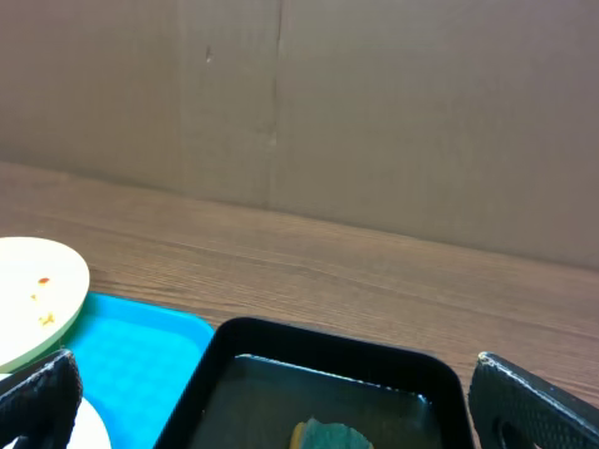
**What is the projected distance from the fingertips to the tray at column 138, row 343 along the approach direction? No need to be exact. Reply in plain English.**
In the gripper's forward direction, the gap from the tips to the tray at column 138, row 343 measures 0.21 meters.

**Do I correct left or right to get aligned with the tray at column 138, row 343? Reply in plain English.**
For alignment with the tray at column 138, row 343, the direction of travel is left.

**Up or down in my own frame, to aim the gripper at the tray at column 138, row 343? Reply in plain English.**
To aim directly at the tray at column 138, row 343, the end effector must shift, in its own frame, down.

